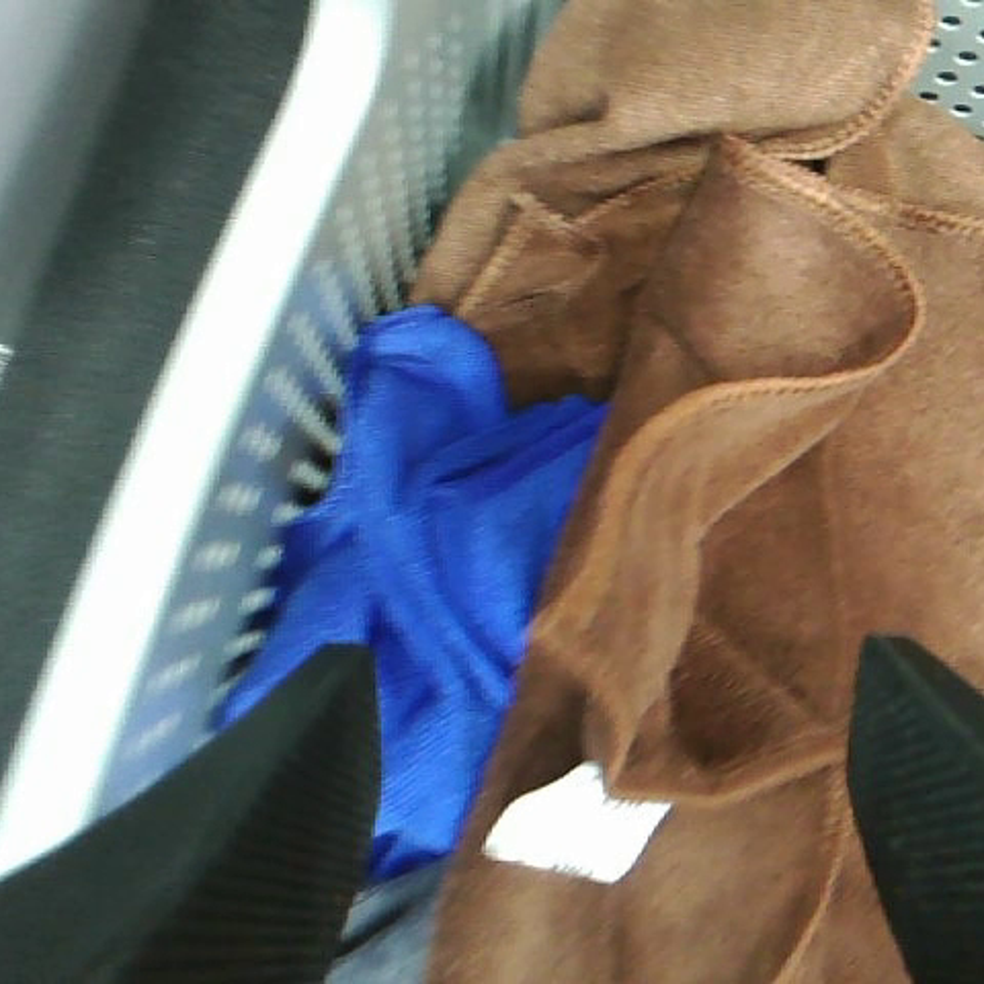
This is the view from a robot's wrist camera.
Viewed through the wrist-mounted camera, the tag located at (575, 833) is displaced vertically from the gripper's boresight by 6.6 cm down.
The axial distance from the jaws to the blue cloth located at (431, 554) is 9.5 cm.
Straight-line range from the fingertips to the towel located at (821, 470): 14.7 cm.
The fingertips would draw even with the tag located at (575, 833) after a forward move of 5.4 cm.
